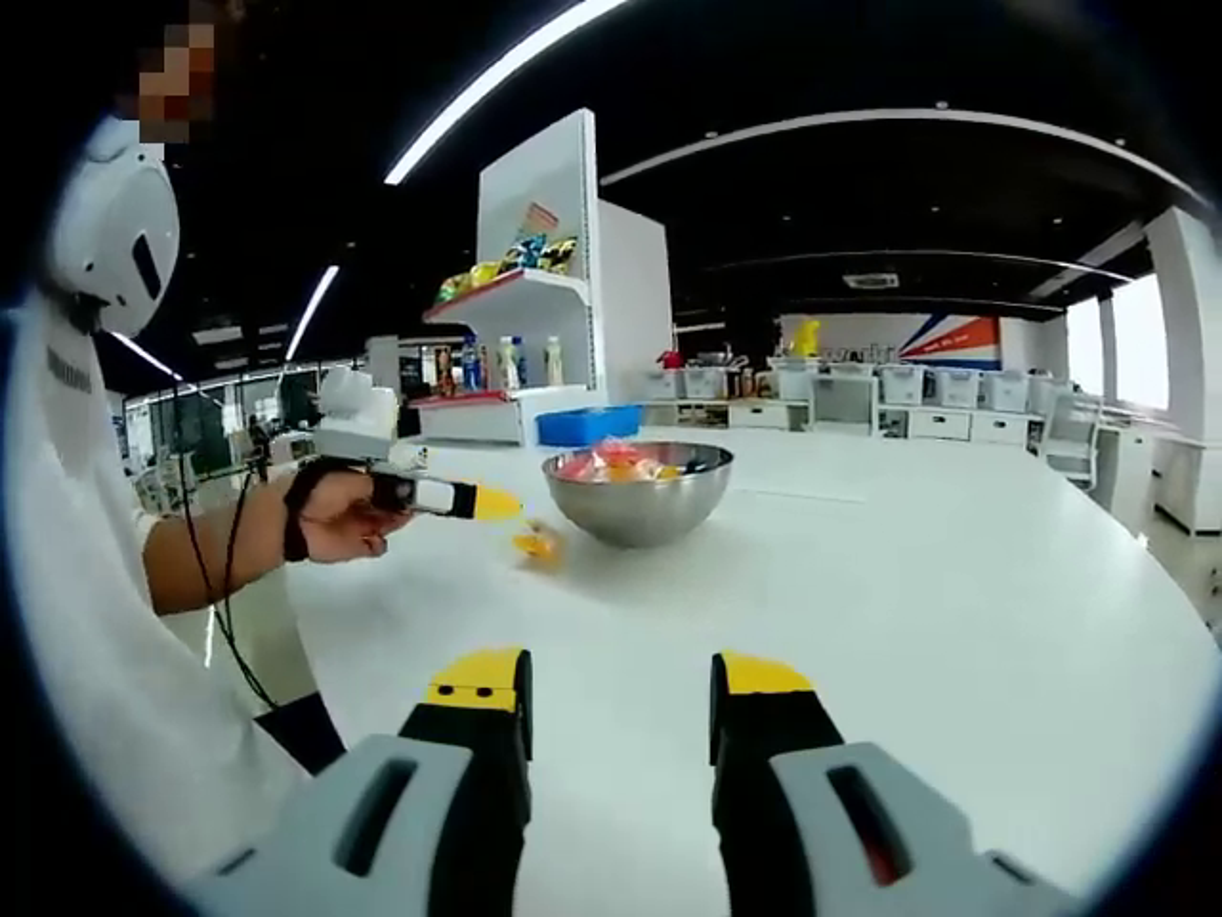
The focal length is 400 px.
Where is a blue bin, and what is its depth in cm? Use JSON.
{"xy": [583, 428], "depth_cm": 107.5}
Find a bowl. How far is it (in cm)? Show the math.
Location: (642, 514)
Edges: (558, 505), (725, 484)
Span in pixels = sqrt((725 - 558)**2 + (505 - 484)**2) = 168 px
Physical span ~ 15.7 cm
Distance = focal length * physical span / span in pixels = 400 * 15.7 / 168 = 37.4 cm
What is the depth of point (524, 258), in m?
1.138
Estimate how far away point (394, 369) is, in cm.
644.5
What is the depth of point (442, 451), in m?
1.203
